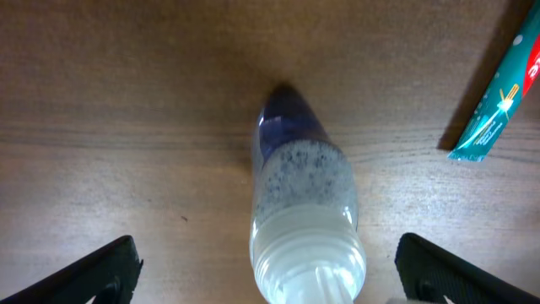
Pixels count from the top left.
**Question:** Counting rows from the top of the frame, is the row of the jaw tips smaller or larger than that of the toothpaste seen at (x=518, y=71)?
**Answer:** larger

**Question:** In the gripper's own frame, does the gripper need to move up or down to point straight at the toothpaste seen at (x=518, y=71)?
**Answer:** up

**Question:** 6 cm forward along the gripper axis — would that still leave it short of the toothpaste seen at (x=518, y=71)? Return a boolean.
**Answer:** true

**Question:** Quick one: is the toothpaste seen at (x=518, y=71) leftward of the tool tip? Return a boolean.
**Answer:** false

